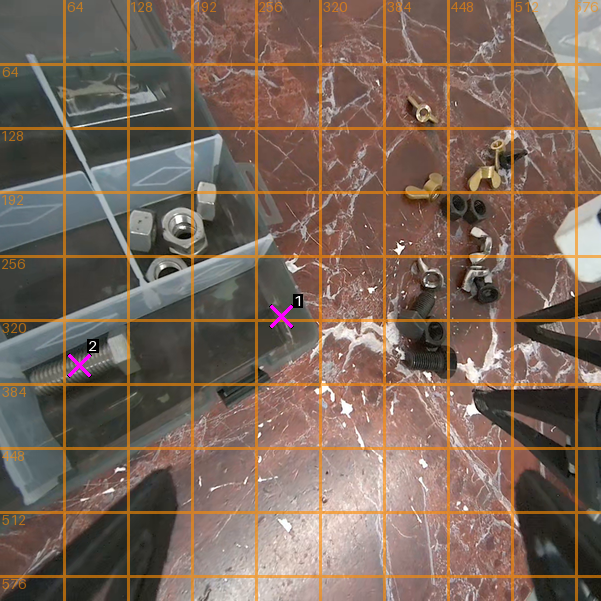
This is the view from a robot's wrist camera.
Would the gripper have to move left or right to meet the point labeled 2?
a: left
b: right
a
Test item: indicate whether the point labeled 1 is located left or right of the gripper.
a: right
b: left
b
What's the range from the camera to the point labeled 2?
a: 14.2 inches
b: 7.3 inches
b
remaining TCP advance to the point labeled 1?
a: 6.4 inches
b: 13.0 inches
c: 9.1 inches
a
